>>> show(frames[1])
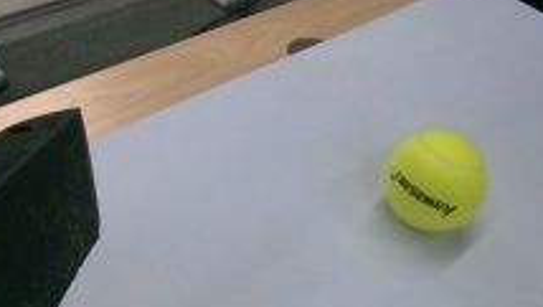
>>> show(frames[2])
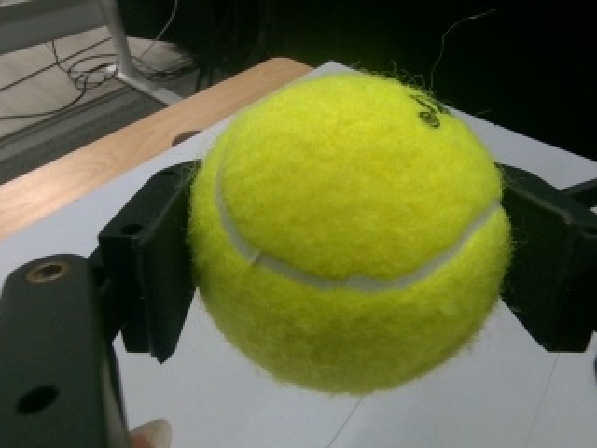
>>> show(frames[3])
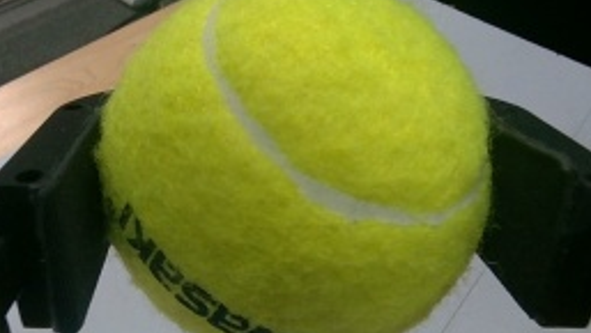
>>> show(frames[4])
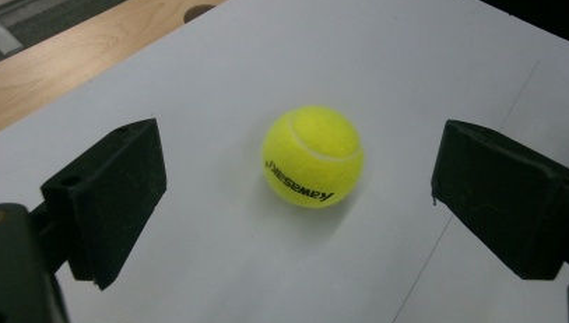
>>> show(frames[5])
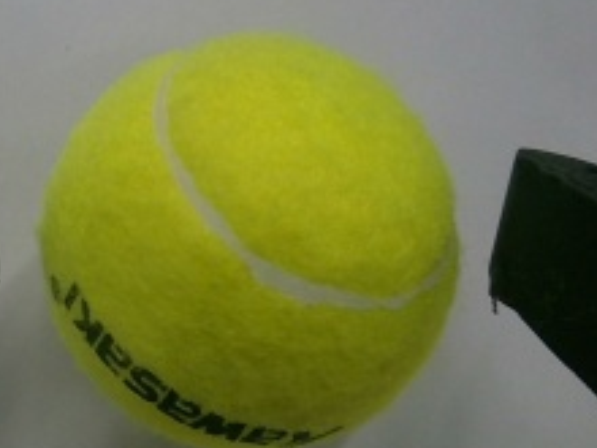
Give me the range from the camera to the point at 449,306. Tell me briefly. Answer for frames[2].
The camera is 3.0 inches from the point at 449,306.
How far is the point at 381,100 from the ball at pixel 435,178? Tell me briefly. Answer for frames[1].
About 6.2 inches.
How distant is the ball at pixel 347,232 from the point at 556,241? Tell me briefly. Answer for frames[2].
Approximately 1.7 inches.
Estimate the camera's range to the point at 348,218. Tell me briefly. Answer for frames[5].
Looks like 2.9 inches.
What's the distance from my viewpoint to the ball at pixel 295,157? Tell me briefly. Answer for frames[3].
2.7 inches.
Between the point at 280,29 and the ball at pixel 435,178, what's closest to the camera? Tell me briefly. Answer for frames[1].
The ball at pixel 435,178 is closer.
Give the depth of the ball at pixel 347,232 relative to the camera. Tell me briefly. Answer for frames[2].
It's 2.9 inches away.
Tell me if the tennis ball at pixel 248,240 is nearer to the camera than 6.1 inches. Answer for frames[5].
Yes.
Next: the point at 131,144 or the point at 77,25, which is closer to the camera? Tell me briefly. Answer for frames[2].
The point at 131,144 is nearer the lens.
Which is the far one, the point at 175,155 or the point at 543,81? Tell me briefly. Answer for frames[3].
The point at 543,81 is deeper.
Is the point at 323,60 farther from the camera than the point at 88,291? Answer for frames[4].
Yes.
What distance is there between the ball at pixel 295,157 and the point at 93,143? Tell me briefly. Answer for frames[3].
About 1.7 inches, straight-line.
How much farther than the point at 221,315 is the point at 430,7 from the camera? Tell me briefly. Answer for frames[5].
Around 4.6 inches, I think.
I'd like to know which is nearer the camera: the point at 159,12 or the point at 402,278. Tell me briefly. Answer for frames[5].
The point at 402,278, it seems.
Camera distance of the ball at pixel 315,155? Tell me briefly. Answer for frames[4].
Approximately 6.8 inches.
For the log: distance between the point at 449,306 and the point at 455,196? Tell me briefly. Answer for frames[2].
I'd say 0.8 inches.
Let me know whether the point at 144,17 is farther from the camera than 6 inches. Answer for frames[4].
Yes.
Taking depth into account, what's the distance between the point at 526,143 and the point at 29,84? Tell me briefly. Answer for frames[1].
About 55.4 inches apart.
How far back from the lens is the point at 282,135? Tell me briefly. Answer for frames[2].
Maybe 3.1 inches.
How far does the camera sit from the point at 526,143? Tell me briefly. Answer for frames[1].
It's roughly 17.6 inches from the lens.
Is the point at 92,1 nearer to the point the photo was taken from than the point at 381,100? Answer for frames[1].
No.
